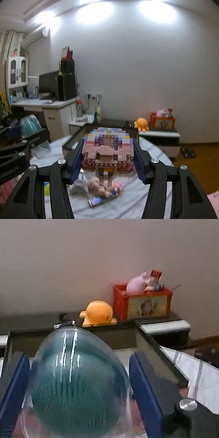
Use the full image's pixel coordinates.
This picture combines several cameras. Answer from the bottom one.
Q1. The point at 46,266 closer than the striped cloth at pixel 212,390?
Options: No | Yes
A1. No

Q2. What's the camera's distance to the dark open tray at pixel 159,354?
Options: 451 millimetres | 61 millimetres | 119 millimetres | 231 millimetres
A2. 451 millimetres

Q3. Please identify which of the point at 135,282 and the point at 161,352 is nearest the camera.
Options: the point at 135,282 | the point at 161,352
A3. the point at 161,352

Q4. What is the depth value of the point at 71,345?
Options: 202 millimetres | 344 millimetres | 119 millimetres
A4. 119 millimetres

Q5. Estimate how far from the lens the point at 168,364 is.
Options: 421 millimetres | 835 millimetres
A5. 421 millimetres

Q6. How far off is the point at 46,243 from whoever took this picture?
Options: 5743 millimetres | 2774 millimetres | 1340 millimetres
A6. 1340 millimetres

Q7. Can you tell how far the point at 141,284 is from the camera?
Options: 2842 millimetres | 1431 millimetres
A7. 1431 millimetres

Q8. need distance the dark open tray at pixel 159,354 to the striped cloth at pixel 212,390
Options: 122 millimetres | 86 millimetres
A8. 122 millimetres

